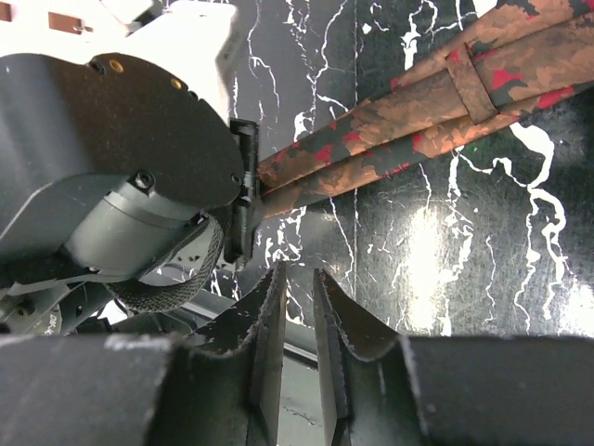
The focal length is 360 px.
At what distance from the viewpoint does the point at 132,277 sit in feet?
0.44

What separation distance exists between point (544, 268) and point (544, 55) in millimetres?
122

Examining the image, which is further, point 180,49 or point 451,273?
point 451,273

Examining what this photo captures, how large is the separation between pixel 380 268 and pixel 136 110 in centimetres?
23.3

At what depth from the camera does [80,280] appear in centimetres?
12.3

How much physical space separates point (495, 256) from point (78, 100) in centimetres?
24.1

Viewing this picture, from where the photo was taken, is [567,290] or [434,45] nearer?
[567,290]

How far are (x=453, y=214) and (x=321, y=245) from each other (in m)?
0.12

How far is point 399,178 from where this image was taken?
26.9 cm

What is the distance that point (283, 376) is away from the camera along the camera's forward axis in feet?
1.29

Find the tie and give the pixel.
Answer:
(390, 122)

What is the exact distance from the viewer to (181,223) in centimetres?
11.2

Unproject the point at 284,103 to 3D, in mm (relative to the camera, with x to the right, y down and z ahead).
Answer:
(-15, -111, 326)

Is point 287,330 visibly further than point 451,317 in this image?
Yes

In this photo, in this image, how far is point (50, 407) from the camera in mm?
30

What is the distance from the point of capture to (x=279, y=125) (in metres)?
0.34

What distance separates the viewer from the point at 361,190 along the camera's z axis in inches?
11.51

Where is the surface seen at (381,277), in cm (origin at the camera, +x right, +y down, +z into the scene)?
(6.6, 4.1, 29.5)
